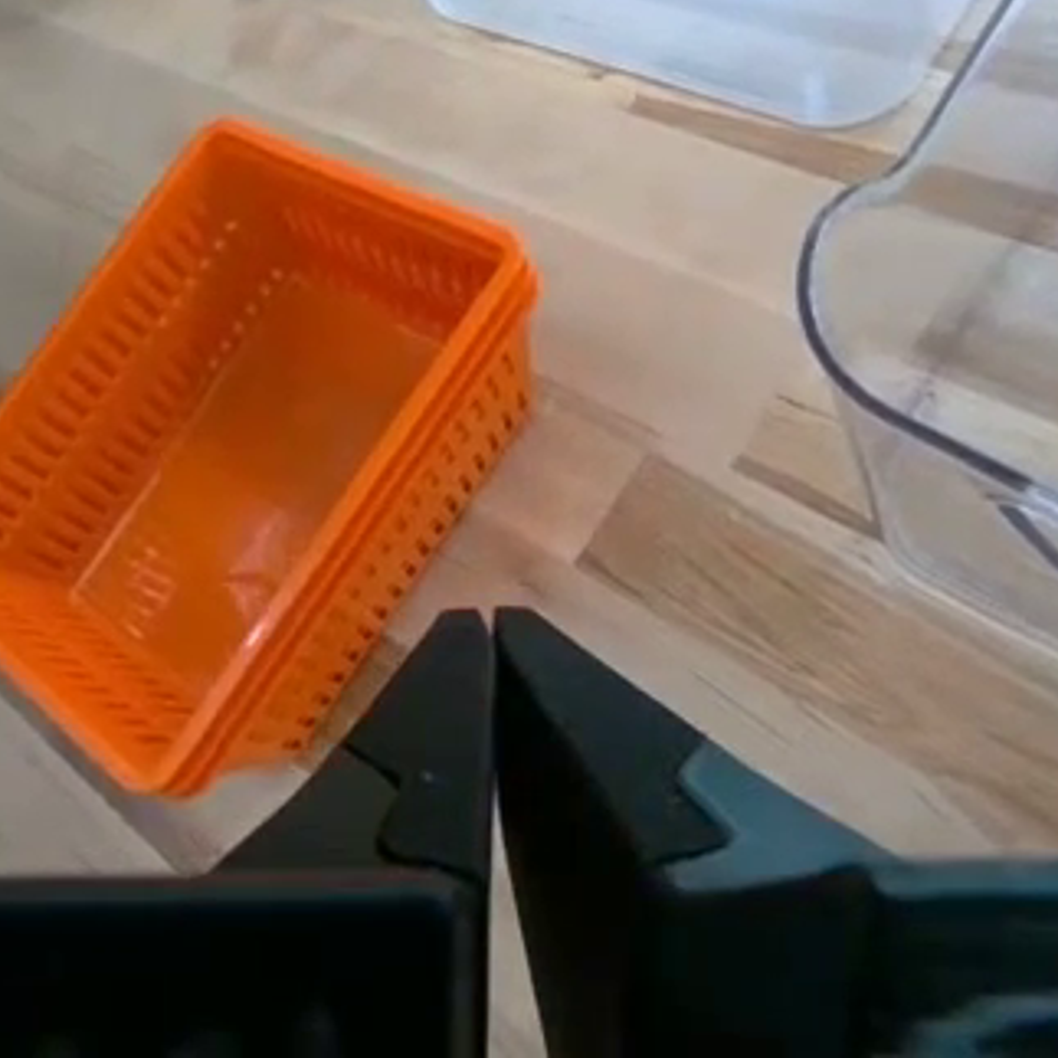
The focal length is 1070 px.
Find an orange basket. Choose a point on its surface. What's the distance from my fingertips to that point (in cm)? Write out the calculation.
Where the fingertips would meet: at (499, 651), depth ≈ 10.9 cm
Orange basket: at (188, 515), depth ≈ 33.2 cm
Ahead = object depth - fingertip depth = 33.2 - 10.9 = 22.3 cm
Right of the fingertips ≈ -7.5 cm
Down from the fingertips ≈ -0.4 cm
Total distance = sqrt(ahead^2 + right^2 + down^2) = sqrt(22.3^2 + (-7.5)^2 + (-0.4)^2) = 23.5 cm
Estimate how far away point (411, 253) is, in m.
0.286
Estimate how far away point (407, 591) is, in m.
0.307
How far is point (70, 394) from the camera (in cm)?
30.7
